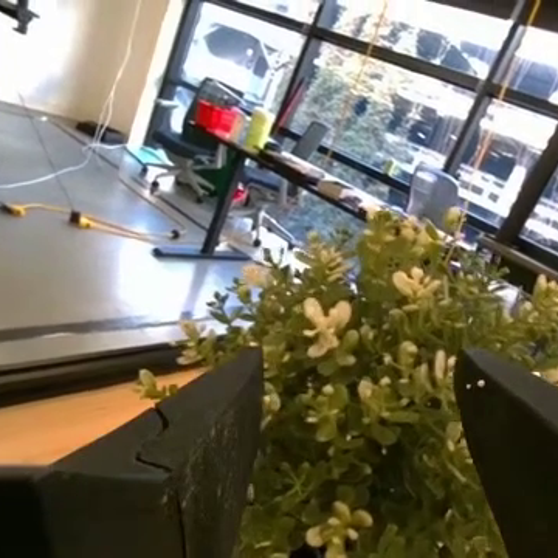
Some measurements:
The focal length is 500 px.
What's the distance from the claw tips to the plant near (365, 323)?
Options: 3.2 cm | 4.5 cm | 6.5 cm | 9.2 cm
6.5 cm
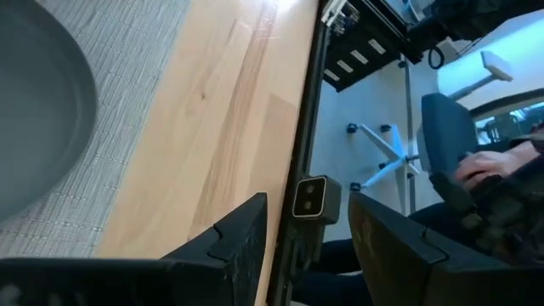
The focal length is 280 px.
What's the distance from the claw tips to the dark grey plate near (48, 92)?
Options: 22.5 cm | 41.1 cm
22.5 cm
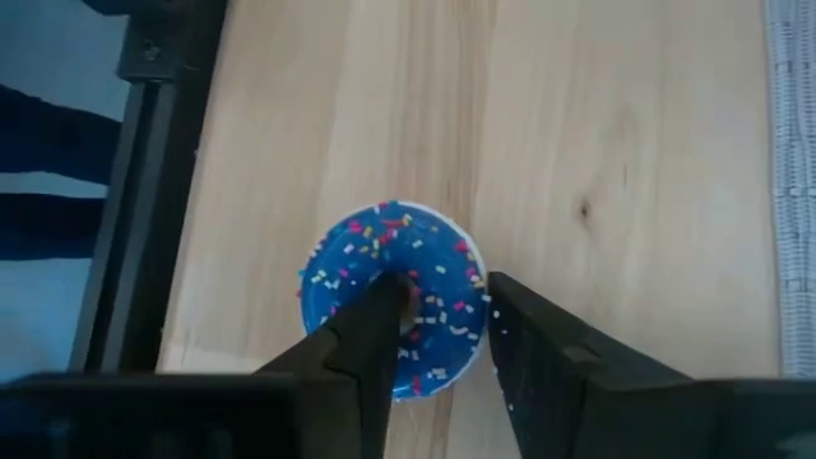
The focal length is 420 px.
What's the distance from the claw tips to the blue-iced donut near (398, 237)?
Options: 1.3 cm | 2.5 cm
2.5 cm
